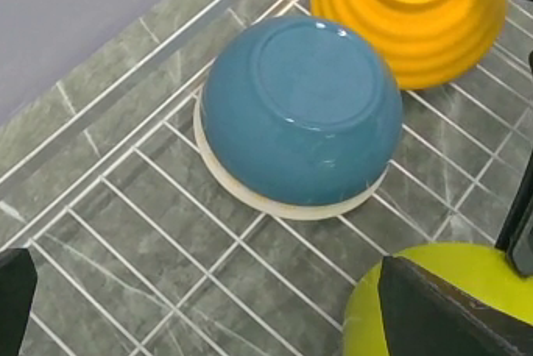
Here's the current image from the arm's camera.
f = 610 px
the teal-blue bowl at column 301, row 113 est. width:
108mm
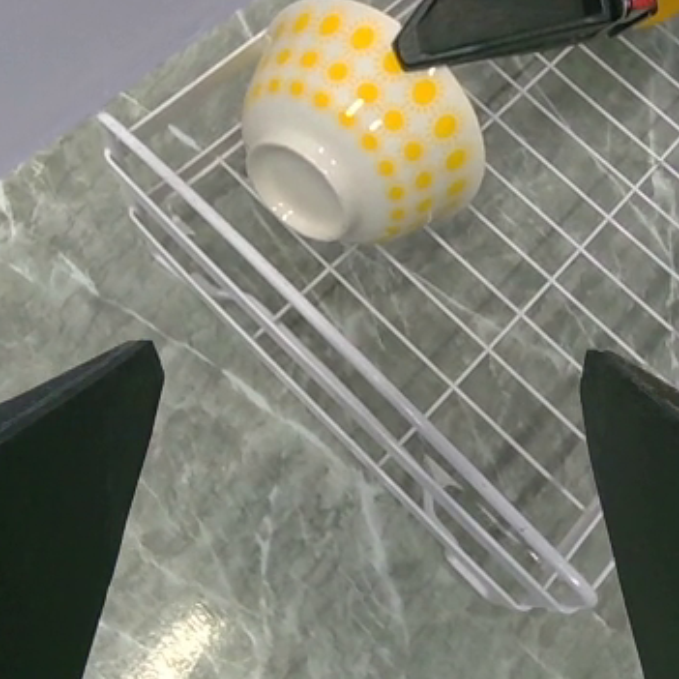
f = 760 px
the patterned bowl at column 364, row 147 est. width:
99mm
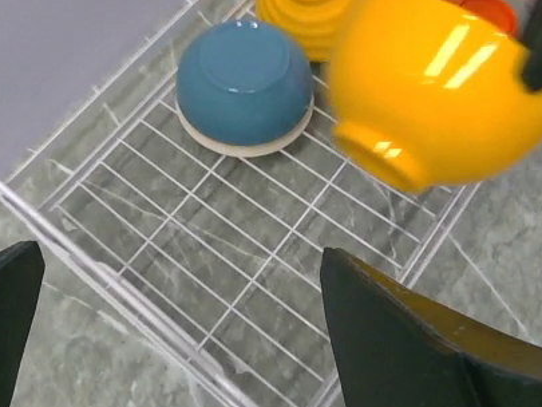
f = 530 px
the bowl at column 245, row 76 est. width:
111mm
